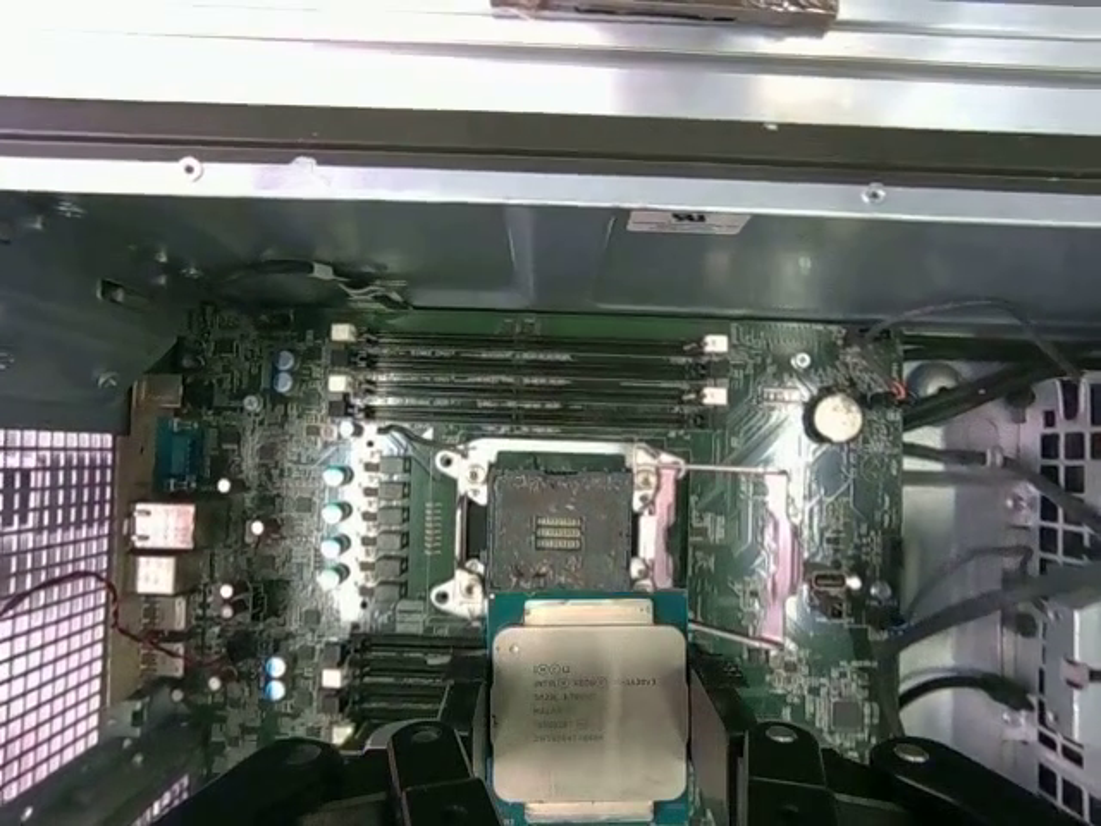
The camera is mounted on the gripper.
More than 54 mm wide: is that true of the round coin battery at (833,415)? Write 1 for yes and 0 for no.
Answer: 0
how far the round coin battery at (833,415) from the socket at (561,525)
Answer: 121 mm
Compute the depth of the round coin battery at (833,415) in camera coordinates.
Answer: 280 mm
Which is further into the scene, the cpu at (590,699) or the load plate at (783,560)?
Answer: the load plate
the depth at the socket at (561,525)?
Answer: 280 mm
